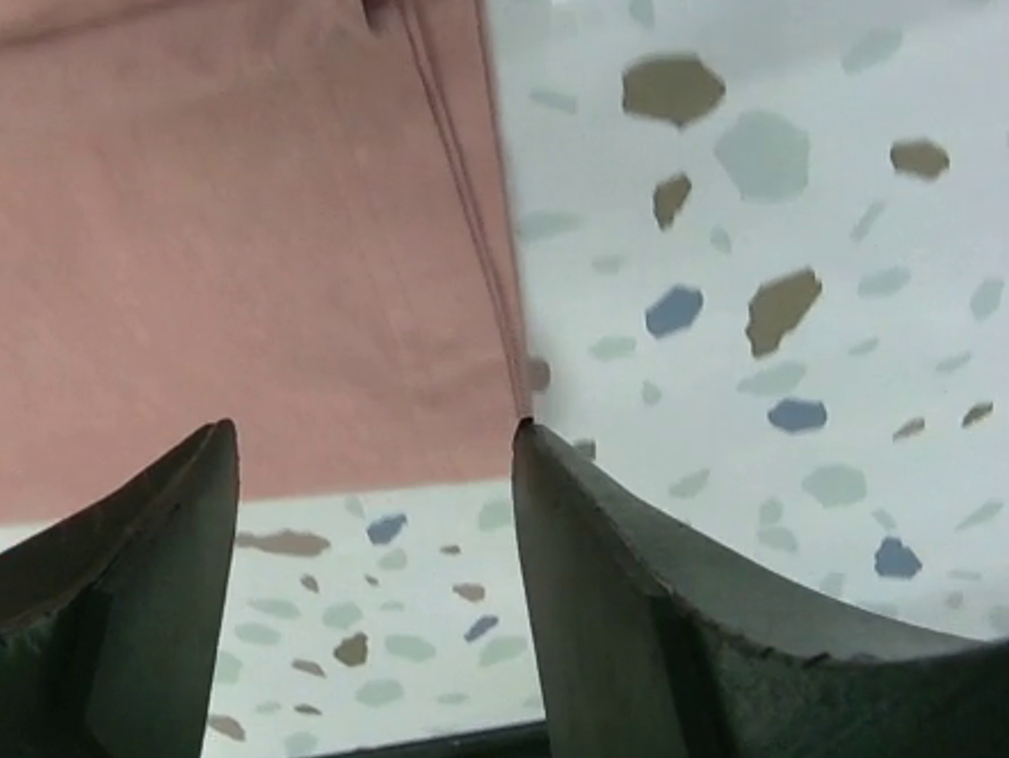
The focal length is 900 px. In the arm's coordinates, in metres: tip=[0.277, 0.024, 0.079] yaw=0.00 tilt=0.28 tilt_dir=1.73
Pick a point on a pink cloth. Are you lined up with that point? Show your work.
Pink cloth: pixel (35, 158)
Going straight down, the gripper lands at: (391, 232)
Offset right in the image ≈ -0.080 m
Offset up in the image ≈ 0.018 m
Image right, in the arm's axes = (cos(yaw), sin(yaw)) = (cos(0.00), sin(0.00)) = (1.000, 0.000)
Image up, in the arm's axes = (-sin(yaw), cos(yaw)) = (0.000, 1.000)
Move = offset right × image right + offset up × image up = -0.080 × (1.000, 0.000) + 0.018 × (0.000, 1.000) = (-0.080, 0.018) m
Target = tip + move = (0.277, 0.024) + (-0.080, 0.018) = (0.197, 0.042) m
Length of the move = √((-0.080)² + 0.018²) = 0.082 m
Lined up (within 0.02 m)? 0.082 ≥ 0.02, so no
